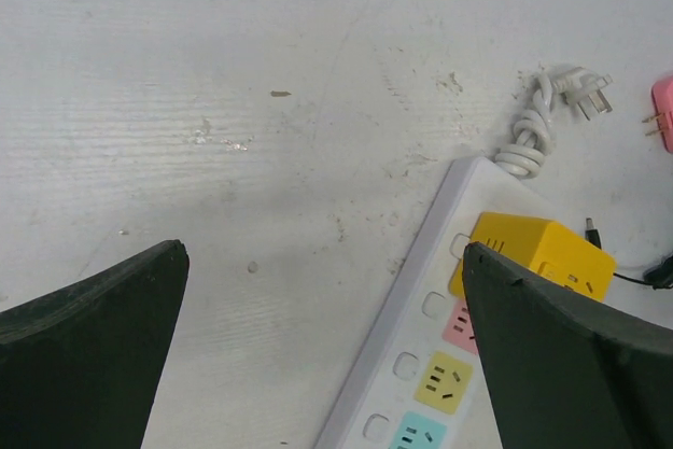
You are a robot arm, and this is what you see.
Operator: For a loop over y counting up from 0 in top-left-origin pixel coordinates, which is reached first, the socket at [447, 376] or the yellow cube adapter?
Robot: the yellow cube adapter
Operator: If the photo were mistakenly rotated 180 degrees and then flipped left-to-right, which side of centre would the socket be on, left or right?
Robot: right
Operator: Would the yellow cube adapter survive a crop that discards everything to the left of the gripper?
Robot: yes
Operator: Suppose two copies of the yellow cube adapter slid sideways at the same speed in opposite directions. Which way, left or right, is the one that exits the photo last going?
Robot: left
